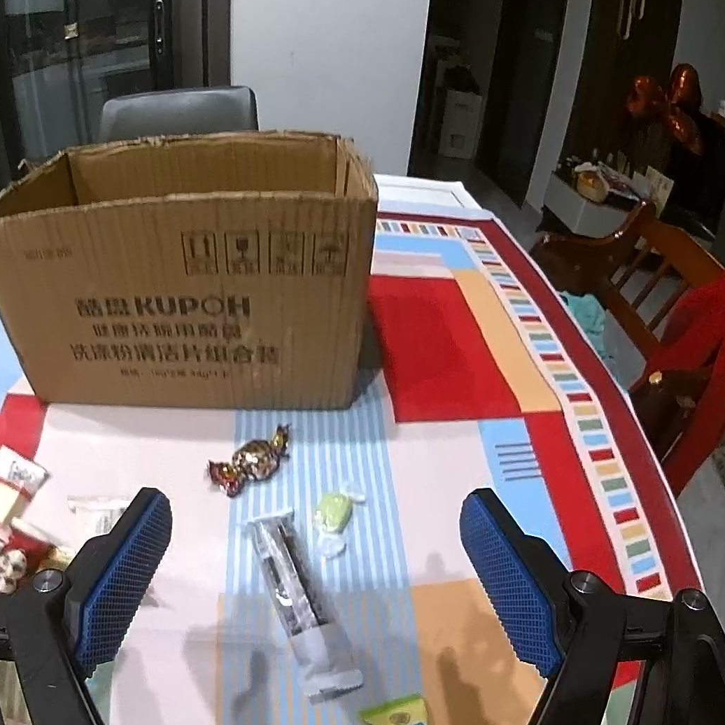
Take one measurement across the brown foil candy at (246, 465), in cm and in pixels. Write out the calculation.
Physical size ~ 5.3 cm
Endpoints: (213, 483), (288, 444)
Apparent size = sqrt((288 - 213)**2 + (483 - 444)**2) = 85 px
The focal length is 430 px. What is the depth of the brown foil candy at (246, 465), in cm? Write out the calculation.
Distance from the camera = focal length * physical size / apparent size = 430 * 5.3 / 85 = 26.8 cm
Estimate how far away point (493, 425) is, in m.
0.291
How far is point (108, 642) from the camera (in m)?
0.067
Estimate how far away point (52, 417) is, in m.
0.272
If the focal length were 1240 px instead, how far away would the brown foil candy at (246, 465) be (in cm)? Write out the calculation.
Distance from the camera = focal length * physical size / apparent size = 1240 * 5.3 / 85 = 77.3 cm
